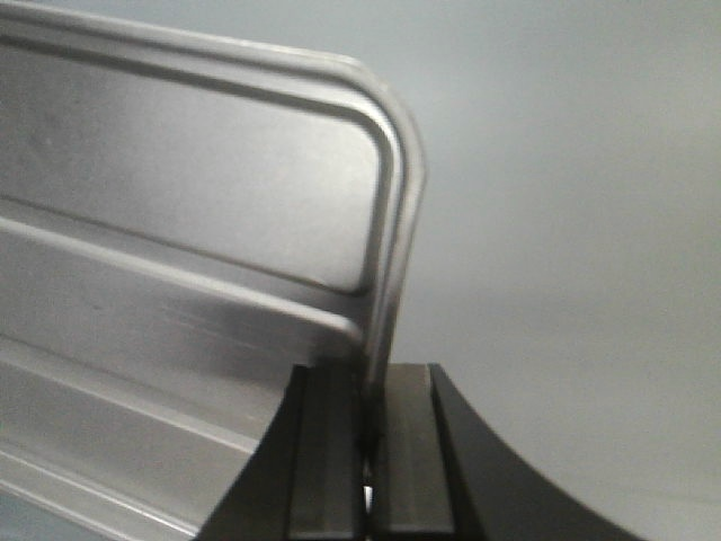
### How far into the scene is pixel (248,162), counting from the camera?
approximately 0.114 m

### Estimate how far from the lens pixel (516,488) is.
approximately 0.072 m

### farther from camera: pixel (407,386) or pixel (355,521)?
pixel (407,386)

